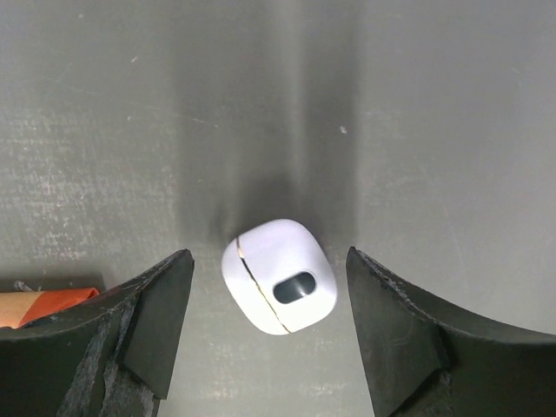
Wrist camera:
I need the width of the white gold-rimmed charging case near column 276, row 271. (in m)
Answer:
0.044 meters
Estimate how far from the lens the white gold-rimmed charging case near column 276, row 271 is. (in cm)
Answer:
14.4 centimeters
